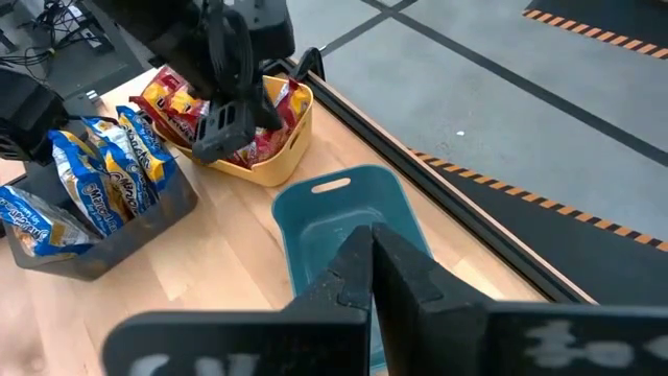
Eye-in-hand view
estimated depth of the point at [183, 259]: 0.44m.
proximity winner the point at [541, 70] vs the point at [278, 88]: The point at [278, 88].
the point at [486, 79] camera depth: 1.72m.
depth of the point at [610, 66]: 1.71m.
